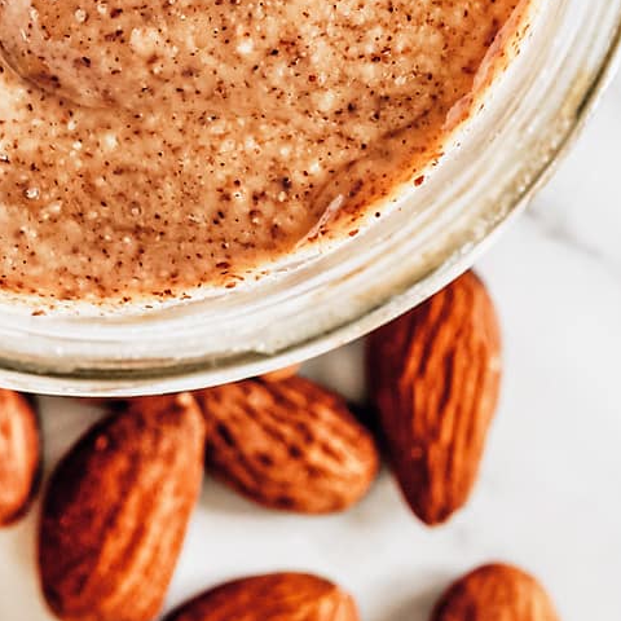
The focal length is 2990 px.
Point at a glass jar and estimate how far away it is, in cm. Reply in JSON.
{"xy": [320, 268], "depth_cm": 26.3}
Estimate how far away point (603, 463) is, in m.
0.320
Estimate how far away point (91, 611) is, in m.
0.315
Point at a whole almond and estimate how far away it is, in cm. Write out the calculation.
Position in the image: (436, 393)
Opposite edges: (426, 522), (450, 282)
Apparent size = sqrt((450 - 426)^2 + (522 - 282)^2) = 241 px
True size: about 2.5 cm
Depth = focal length * true size / apparent size = 2990 * 2.5 / 241 = 31.0 cm
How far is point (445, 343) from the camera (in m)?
0.314
